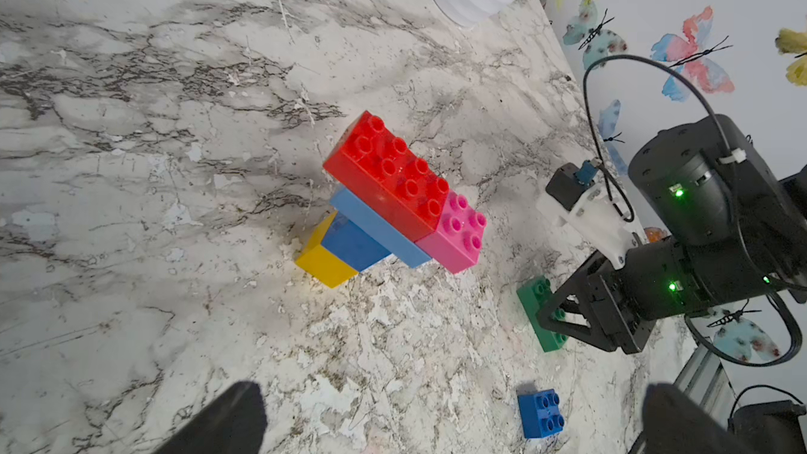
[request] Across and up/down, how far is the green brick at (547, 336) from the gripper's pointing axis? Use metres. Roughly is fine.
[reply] Right 0.10 metres; down 0.23 metres.
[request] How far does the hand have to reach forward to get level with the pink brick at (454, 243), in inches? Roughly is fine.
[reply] 5 inches.
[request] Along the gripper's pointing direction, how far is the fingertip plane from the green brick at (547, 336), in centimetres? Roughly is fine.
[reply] 23 centimetres.
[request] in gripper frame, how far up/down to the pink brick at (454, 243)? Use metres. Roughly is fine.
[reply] Down 0.05 metres.
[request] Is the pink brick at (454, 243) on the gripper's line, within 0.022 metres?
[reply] No.
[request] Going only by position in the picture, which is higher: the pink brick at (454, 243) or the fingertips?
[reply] The pink brick at (454, 243).
